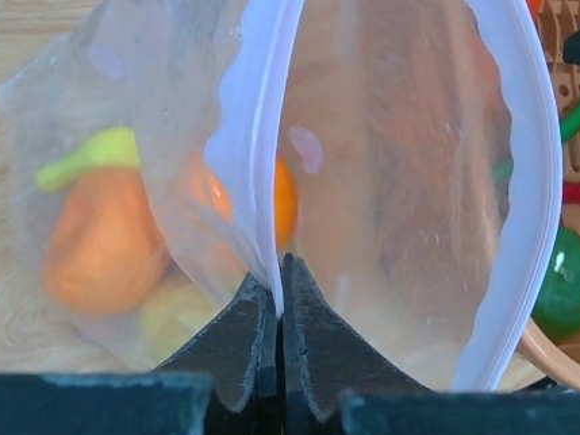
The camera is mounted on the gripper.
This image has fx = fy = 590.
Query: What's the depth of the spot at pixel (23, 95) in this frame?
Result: 36.5 centimeters
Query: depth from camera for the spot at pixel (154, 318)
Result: 34.1 centimeters
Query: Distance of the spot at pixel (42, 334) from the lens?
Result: 35.3 centimeters
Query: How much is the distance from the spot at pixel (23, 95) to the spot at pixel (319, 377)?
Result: 34.9 centimeters
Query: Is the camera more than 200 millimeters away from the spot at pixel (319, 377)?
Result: nope
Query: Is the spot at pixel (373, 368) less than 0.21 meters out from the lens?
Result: yep
